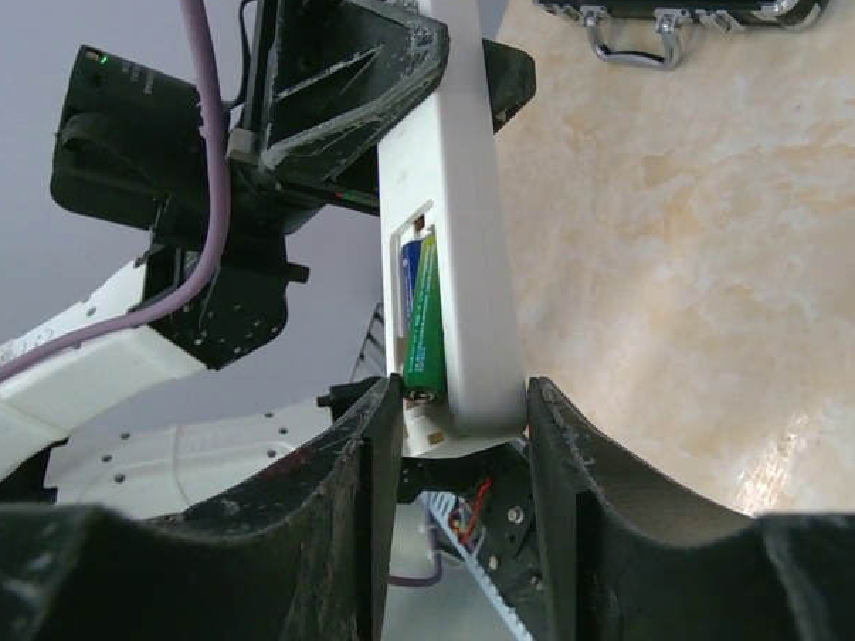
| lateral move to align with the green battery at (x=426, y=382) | left 9 mm |
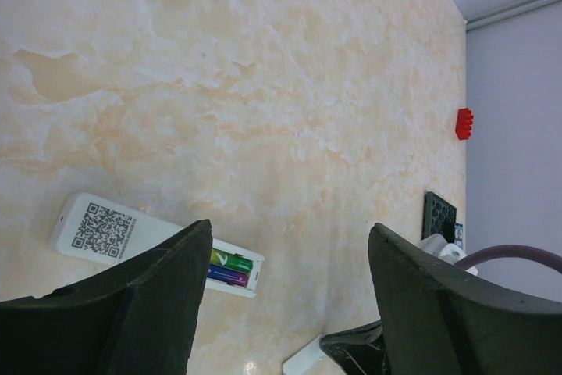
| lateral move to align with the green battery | left 47 mm |
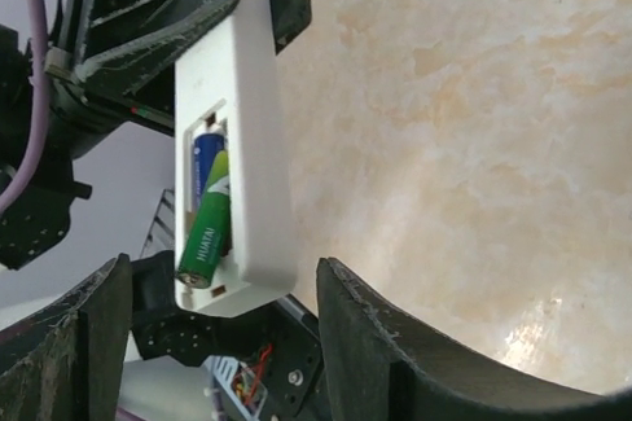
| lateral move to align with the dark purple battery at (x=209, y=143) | left 5 mm |
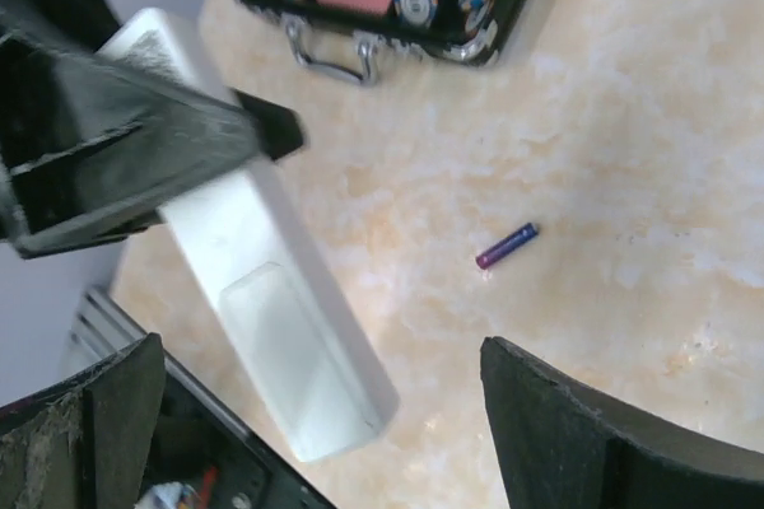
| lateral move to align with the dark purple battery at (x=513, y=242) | right 119 mm |
